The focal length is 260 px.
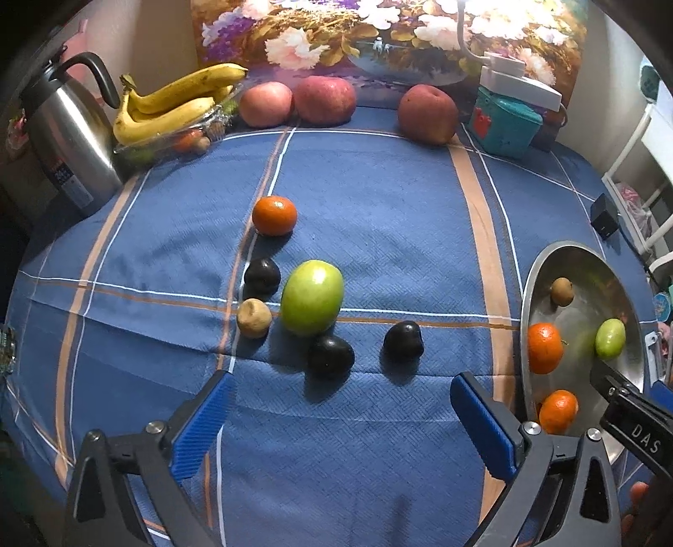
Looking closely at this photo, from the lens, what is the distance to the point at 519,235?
0.210 metres

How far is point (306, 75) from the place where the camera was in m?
0.264

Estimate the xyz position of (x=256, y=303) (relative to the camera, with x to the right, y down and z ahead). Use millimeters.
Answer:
(-56, 5, 167)

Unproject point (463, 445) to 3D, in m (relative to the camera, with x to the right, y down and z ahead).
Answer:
(0.087, 0.105, 0.145)

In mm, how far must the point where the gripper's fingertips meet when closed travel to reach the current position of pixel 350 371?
42

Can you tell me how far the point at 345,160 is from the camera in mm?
245

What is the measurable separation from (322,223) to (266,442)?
0.576ft

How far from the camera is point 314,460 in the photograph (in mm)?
144

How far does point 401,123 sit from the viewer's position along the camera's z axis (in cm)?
25.5

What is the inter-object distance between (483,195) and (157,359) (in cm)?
34.4

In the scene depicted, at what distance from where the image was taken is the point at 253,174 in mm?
241

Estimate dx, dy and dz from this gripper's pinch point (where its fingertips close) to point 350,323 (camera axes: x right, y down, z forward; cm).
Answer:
(0.7, -1.5, 5.1)

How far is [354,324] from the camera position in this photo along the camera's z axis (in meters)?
0.181

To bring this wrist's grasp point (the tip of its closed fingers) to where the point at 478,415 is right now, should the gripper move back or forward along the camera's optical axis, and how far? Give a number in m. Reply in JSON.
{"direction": "back", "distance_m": 0.051}

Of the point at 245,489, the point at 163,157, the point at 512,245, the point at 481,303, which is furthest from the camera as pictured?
the point at 163,157

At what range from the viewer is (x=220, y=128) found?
25.7 centimetres

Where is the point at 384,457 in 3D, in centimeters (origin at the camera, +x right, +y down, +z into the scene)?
(2.9, 10.7, 14.5)

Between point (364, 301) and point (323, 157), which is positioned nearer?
point (364, 301)

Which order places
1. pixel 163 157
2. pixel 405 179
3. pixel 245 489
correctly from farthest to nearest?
pixel 163 157, pixel 405 179, pixel 245 489

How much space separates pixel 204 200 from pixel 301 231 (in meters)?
0.119

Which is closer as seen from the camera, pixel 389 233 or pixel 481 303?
pixel 481 303

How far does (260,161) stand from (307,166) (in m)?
0.056

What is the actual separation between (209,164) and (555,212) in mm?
437

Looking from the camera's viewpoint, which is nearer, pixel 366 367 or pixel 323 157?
pixel 366 367

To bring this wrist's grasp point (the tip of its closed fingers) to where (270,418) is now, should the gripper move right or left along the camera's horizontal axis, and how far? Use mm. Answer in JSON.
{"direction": "left", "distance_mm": 47}

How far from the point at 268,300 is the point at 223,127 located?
255mm

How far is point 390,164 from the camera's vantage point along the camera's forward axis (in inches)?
9.58
